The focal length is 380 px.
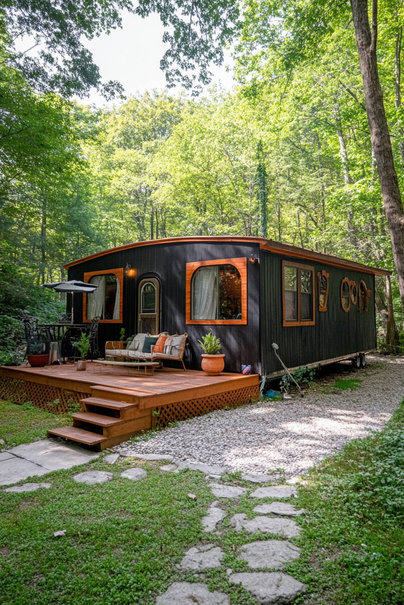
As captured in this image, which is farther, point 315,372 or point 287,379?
point 315,372

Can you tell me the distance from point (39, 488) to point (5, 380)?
5014 mm

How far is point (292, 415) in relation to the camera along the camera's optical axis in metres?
5.55

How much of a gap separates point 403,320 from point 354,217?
4326 millimetres

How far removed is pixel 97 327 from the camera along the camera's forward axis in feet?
28.5

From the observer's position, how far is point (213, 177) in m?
19.4

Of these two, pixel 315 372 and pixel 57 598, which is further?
pixel 315 372

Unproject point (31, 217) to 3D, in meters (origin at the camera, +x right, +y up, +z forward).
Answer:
(-5.87, 2.95, 12.97)

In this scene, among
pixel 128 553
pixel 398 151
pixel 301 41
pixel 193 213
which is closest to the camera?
pixel 128 553

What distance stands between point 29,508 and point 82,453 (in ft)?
4.41

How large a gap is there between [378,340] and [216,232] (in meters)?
9.93

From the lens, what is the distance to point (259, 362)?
6.52 m

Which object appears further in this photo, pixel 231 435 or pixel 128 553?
pixel 231 435

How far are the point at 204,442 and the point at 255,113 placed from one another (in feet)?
52.2

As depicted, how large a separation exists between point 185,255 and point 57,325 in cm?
314

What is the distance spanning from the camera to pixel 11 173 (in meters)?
10.9

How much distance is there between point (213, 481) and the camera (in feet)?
10.3

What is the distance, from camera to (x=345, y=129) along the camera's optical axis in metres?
13.1

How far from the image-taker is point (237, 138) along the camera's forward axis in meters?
18.3

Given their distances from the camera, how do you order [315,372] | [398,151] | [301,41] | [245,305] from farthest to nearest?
[398,151] > [315,372] > [301,41] > [245,305]

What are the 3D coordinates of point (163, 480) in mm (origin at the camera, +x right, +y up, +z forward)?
(-317, -1478, 3123)

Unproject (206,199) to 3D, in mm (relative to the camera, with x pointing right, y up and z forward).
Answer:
(228, 5496, 20047)

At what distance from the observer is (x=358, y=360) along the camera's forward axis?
11.3m
